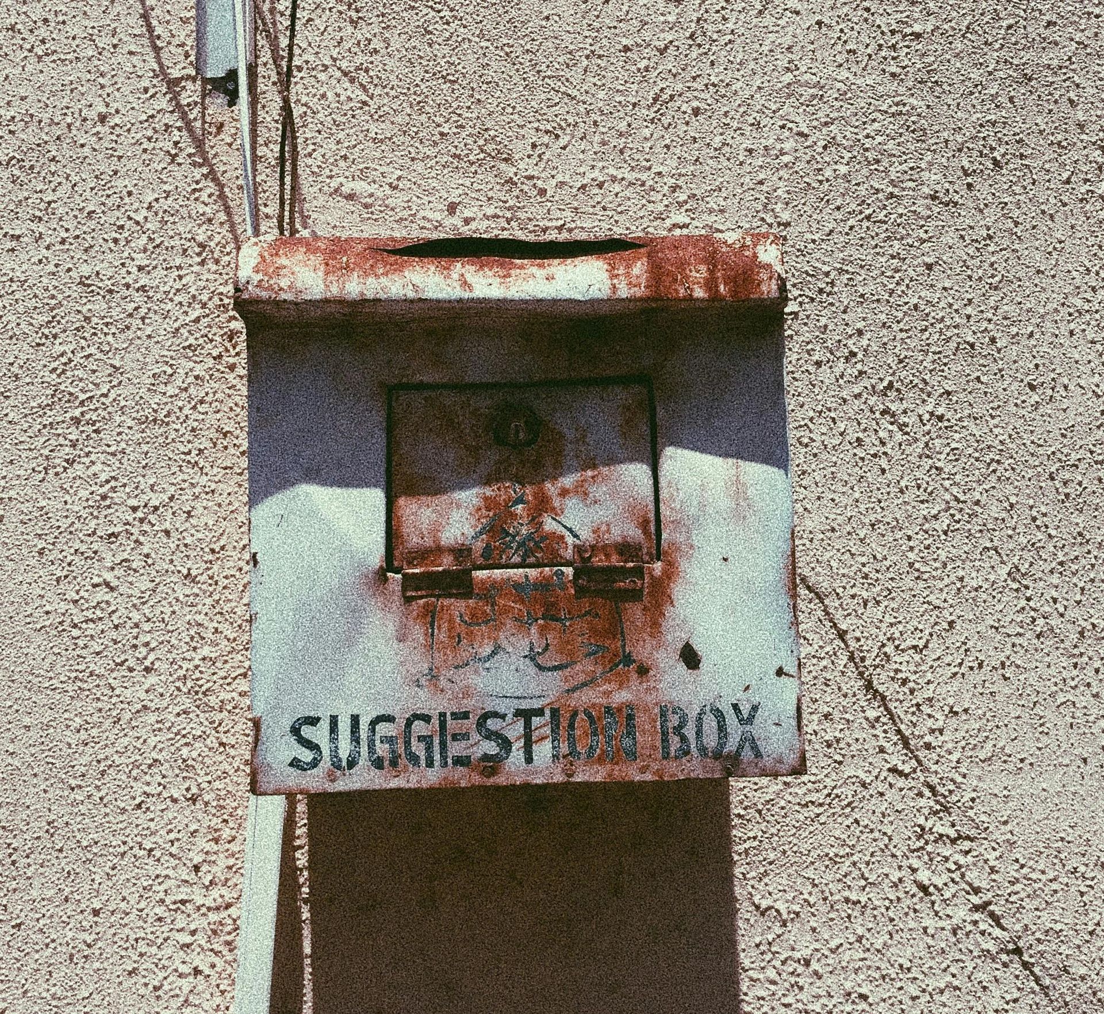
| the rusty metal box span across | 35 centimeters. |
| viewer distance to the rusty metal box | 83 centimeters. |
